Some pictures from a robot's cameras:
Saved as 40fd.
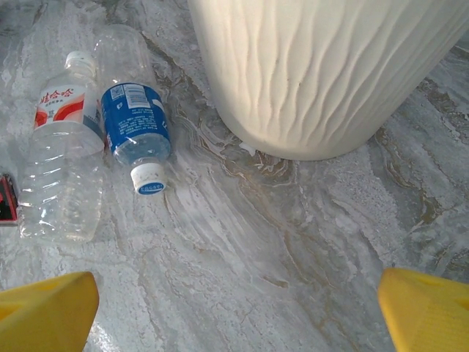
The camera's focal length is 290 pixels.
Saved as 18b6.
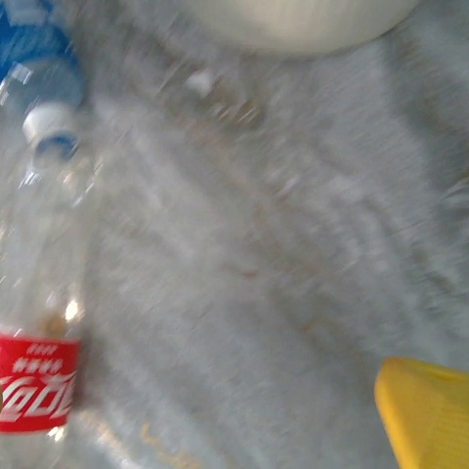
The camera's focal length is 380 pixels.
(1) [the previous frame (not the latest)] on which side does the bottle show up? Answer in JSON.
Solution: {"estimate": "left"}
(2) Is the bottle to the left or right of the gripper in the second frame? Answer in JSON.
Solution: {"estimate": "left"}
